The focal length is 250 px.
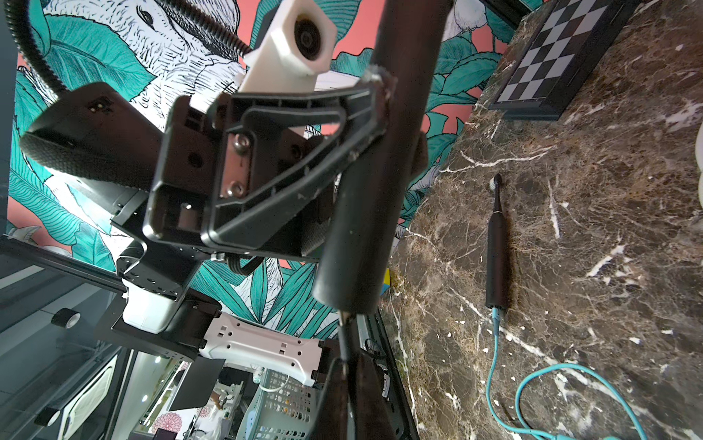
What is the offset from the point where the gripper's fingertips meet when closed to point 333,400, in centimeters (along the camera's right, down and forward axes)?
(-0.5, -0.4, -2.5)

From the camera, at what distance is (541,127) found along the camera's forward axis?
379 mm

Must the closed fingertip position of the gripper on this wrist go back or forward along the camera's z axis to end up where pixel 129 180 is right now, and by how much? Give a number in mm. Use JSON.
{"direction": "forward", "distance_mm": 55}

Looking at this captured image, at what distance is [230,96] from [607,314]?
341 millimetres

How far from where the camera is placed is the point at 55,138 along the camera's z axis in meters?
0.134

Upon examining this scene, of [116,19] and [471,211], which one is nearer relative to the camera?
[471,211]

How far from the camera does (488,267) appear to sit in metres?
0.342

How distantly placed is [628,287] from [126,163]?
1.319 ft

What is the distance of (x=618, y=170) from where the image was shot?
0.263 meters

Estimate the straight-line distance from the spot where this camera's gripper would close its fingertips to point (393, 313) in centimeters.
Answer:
49.1

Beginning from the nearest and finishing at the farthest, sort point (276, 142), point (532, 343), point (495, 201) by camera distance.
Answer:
point (276, 142)
point (532, 343)
point (495, 201)

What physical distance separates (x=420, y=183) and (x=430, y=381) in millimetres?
455

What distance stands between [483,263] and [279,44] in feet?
1.232

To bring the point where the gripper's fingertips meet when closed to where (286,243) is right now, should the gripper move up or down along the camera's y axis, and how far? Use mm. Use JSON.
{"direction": "up", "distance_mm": 42}

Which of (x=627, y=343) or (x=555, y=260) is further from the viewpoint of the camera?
(x=555, y=260)

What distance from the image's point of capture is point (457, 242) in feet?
1.486

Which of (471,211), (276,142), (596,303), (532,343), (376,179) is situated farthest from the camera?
(471,211)

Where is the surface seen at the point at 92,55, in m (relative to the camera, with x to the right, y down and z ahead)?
(-0.547, -0.342, 0.526)

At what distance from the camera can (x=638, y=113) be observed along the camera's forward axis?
26.7cm

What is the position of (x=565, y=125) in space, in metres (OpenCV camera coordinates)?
(0.303, -0.131, 0.342)

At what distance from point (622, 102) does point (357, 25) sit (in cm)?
50.0

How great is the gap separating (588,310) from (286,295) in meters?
0.693

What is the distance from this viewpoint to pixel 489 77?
621 mm

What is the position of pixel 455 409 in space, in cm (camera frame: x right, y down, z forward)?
(14.4, 22.7, 32.8)

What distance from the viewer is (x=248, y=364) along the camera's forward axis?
1.372ft

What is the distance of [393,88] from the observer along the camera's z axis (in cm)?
7.9

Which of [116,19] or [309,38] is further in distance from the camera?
[116,19]
